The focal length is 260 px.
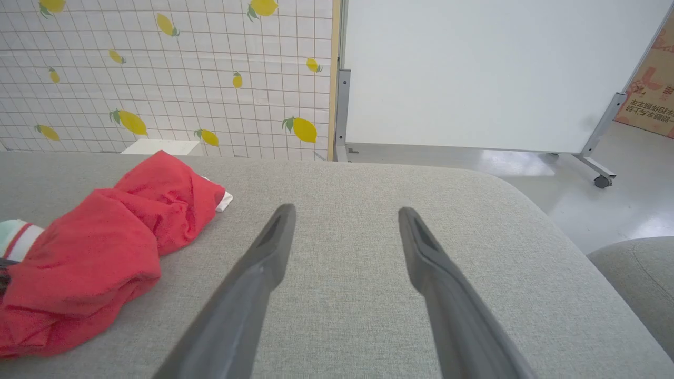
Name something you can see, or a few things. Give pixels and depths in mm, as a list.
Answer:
- garment (105, 237): 190 mm
- lemon-patterned wall (158, 68): 781 mm
- wheeled white board (474, 73): 999 mm

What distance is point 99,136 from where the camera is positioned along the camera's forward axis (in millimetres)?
908

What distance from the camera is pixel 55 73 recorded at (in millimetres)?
772

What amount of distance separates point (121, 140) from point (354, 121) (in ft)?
2.92

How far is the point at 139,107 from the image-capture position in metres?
0.85

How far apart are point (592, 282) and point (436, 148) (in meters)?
1.03

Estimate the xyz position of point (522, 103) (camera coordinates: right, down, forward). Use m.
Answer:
(0.783, -0.361, 1.074)

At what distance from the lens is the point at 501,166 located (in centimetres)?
126.9

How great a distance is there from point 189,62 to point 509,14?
1.09 metres

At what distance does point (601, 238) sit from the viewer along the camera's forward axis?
2.926 ft

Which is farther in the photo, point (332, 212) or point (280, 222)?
point (332, 212)

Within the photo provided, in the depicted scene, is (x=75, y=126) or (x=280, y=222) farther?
(x=75, y=126)

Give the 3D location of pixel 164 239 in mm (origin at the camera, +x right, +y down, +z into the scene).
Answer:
(-160, 47, 236)

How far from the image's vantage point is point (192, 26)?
2.360ft

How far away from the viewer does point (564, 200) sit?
1067 millimetres

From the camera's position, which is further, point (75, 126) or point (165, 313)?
point (75, 126)

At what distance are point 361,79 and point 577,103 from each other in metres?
0.95

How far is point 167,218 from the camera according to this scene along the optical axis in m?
0.24
